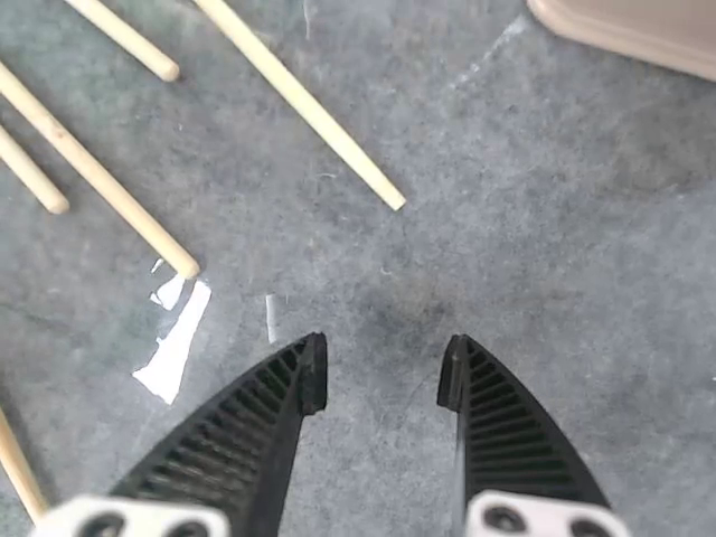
1. Checking: how far is the spot at (375, 169) from my camera right now? A rough figure will do.
around 14 cm
2. Quick one: depth of the spot at (54, 376)? A rough figure will do.
around 16 cm
3. At what distance from the camera does the spot at (41, 204) appear? A rough figure will do.
around 15 cm
4. Does the gap between the lens and the spot at (340, 359) exceed 30 cm? Write 1 for yes and 0 for no.
0
5. Less than 20 cm between the lens and the spot at (285, 160)? Write 1 for yes and 0 for no.
1
